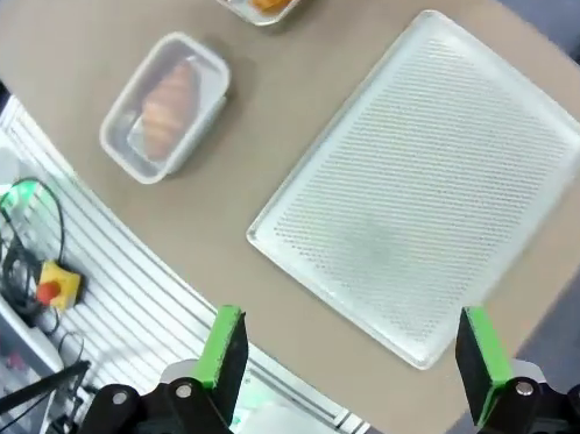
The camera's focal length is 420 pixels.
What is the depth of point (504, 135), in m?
0.553
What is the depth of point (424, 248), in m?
0.554
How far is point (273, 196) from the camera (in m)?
0.566
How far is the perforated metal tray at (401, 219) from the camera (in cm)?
57.2
